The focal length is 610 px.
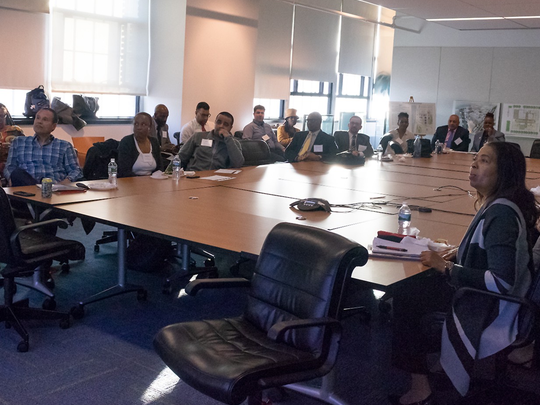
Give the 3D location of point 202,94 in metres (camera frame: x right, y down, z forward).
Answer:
(-0.98, -1.56, 8.90)

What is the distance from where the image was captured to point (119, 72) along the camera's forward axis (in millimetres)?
8443

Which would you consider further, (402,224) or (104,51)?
(104,51)

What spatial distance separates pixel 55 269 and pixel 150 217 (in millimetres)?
1545

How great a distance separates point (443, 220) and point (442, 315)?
1.30m

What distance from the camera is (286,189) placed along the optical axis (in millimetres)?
4682

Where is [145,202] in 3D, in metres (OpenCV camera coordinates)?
(-0.78, 0.00, 3.85)

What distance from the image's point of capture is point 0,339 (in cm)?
325

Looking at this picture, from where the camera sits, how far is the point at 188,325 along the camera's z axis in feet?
7.70

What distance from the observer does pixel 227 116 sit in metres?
5.99

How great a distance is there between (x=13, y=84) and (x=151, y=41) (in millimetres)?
2222

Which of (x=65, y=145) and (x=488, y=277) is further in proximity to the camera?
(x=65, y=145)

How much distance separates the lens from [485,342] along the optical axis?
2371 mm

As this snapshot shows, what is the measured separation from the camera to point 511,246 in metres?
2.32

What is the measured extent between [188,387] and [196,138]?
3.53 metres

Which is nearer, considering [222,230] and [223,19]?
[222,230]

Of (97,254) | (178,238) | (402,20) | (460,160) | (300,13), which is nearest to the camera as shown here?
(178,238)

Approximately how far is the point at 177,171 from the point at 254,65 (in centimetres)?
519

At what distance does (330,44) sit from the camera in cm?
1179

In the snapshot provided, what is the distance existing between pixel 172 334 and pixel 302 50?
9.49 meters

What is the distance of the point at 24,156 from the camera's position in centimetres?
466

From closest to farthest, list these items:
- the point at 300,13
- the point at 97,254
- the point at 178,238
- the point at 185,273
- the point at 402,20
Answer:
the point at 178,238, the point at 185,273, the point at 97,254, the point at 300,13, the point at 402,20

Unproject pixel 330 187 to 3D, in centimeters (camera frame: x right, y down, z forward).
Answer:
(49, -12, 498)
